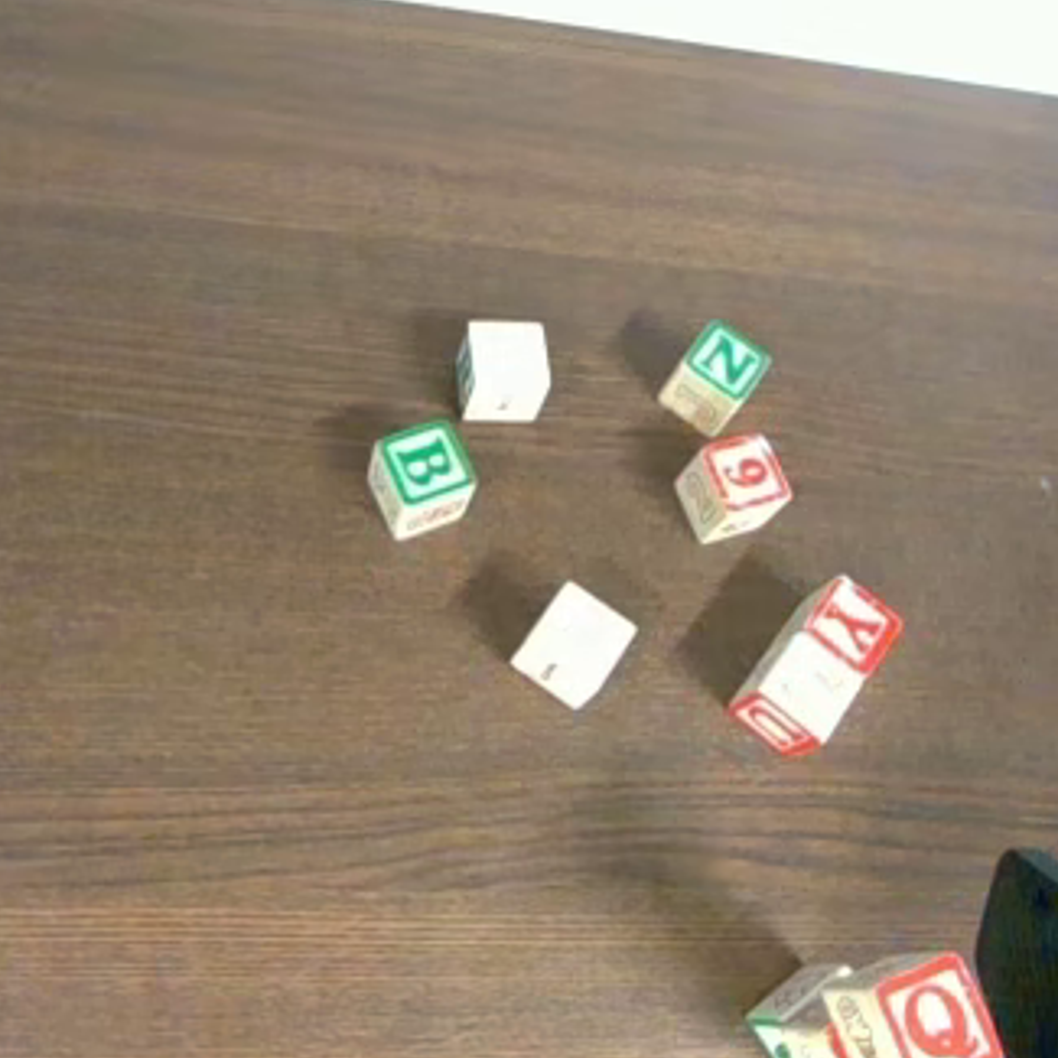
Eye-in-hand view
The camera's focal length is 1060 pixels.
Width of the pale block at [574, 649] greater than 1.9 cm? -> Yes.
